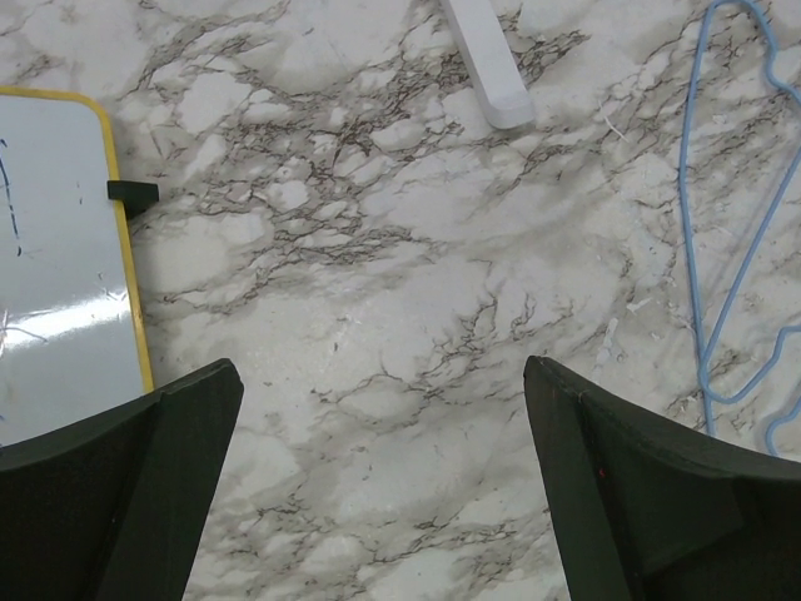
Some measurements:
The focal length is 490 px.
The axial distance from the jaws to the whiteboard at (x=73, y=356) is 93 mm.
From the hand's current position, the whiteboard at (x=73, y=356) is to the left.
